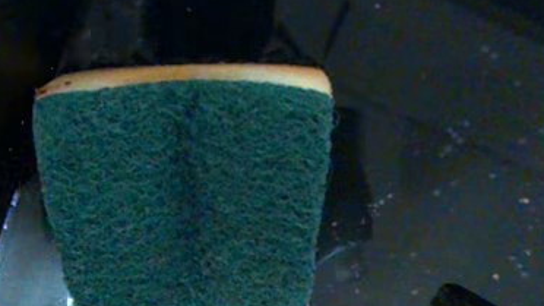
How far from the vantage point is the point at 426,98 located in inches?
4.68

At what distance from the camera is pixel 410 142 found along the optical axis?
121 mm

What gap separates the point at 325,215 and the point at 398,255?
0.023 m

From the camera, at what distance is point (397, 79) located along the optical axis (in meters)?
0.117

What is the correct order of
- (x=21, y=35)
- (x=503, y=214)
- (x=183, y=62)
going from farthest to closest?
(x=503, y=214) > (x=183, y=62) > (x=21, y=35)

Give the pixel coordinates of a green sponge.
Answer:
[186, 229]

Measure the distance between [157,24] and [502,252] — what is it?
10.6 cm

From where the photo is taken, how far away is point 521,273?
0.136 m

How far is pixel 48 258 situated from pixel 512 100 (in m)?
0.122

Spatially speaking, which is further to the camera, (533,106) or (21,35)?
(533,106)

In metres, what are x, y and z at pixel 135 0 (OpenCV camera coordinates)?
(-0.031, -0.034, 0.103)

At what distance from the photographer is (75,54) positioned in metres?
0.104

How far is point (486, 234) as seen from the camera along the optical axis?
0.430 feet

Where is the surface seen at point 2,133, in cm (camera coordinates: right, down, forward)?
(-5.5, -0.4, 9.1)

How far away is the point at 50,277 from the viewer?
0.117 meters

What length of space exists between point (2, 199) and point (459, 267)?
0.117 meters

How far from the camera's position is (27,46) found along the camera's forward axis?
0.087m

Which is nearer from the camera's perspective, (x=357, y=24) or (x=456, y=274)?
(x=357, y=24)
